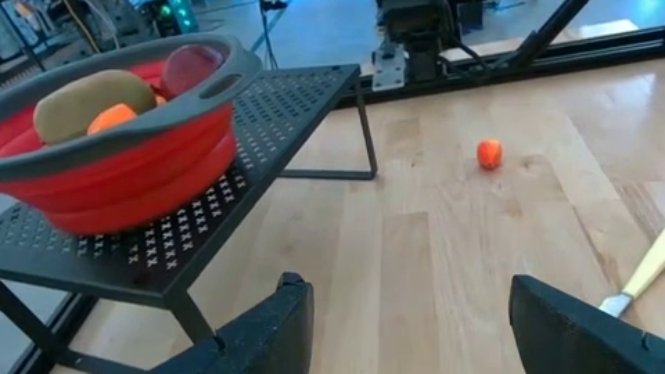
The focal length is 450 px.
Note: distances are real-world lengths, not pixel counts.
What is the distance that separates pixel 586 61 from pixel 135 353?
0.692m

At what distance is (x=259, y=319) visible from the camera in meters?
0.081

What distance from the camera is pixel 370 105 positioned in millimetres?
722

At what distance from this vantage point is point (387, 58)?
80.3 cm

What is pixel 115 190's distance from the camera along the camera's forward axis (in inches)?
10.64

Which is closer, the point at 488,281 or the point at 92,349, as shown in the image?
the point at 488,281

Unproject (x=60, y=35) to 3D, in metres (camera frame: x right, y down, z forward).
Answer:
(-2.670, -1.487, 4.722)

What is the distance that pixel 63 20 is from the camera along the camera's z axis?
4.651 meters

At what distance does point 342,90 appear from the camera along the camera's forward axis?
1.462 ft

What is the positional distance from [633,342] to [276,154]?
0.306 metres

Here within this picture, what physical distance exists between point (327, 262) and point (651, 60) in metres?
0.569

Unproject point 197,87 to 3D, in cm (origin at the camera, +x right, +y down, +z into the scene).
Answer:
(-7.4, -5.5, 26.0)

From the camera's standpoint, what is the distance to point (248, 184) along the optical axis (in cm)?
32.5

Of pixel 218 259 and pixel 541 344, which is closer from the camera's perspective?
pixel 541 344

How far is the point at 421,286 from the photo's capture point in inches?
15.21

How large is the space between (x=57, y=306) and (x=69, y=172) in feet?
0.907

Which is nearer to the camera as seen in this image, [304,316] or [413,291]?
[304,316]
